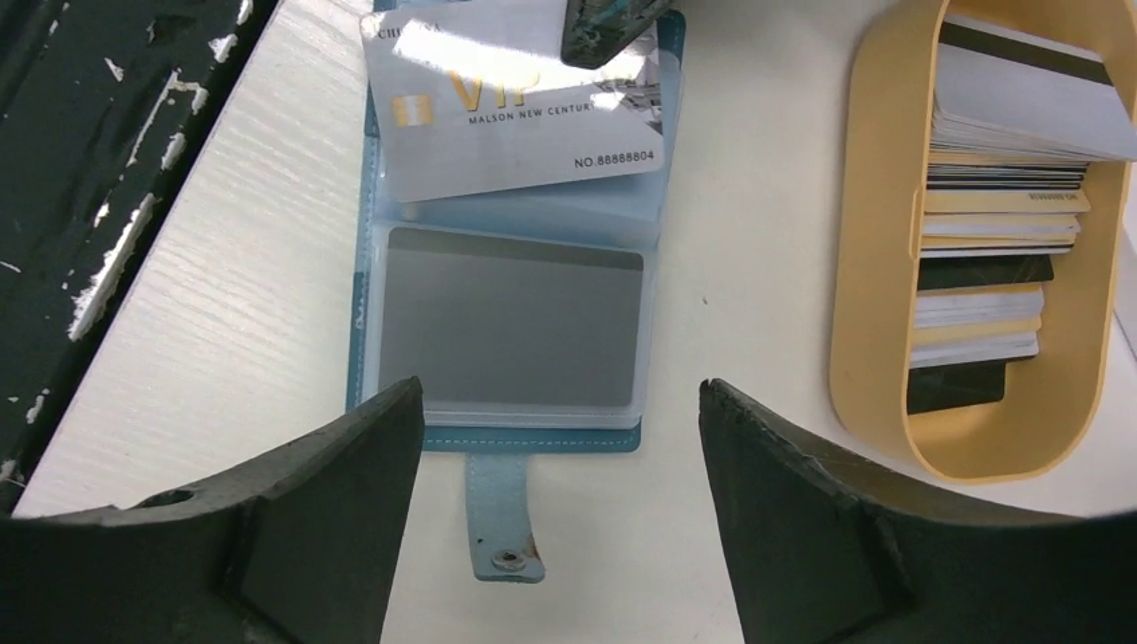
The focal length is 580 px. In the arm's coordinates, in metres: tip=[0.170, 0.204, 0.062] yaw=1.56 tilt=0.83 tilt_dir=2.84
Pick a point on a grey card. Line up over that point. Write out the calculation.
Grey card: pixel (510, 315)
Where the gripper would land: (519, 361)
Error right in the picture ~ -0.003 m
Error up in the picture ~ 0.015 m
Picture right, in the arm's axes = (cos(yaw), sin(yaw)) = (cos(1.56), sin(1.56)) = (0.011, 1.000)
Picture up, in the arm's axes = (-sin(yaw), cos(yaw)) = (-1.000, 0.011)
Move = error right * picture right + error up * picture up = -0.003 * (0.011, 1.000) + 0.015 * (-1.000, 0.011) = (-0.015, -0.003) m
Goal = tip + move = (0.170, 0.204) + (-0.015, -0.003) = (0.155, 0.201) m
Distance to move = sqrt((-0.015)**2 + (-0.003)**2) = 0.015 m
Lined up before the move (within 0.02 m)? 0.015 < 0.02, so yes
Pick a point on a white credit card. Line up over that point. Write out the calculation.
White credit card: pixel (516, 101)
Where the gripper would land: (519, 361)
Error right in the picture ~ -0.001 m
Error up in the picture ~ 0.083 m
Picture right, in the arm's axes = (cos(yaw), sin(yaw)) = (cos(1.56), sin(1.56)) = (0.011, 1.000)
Picture up, in the arm's axes = (-sin(yaw), cos(yaw)) = (-1.000, 0.011)
Move = error right * picture right + error up * picture up = -0.001 * (0.011, 1.000) + 0.083 * (-1.000, 0.011) = (-0.083, 0.000) m
Goal = tip + move = (0.170, 0.204) + (-0.083, 0.000) = (0.087, 0.204) m
Distance to move = sqrt((-0.083)**2 + 0.000**2) = 0.083 m
Lined up before the move (within 0.02 m)? 0.083 >= 0.02, so no
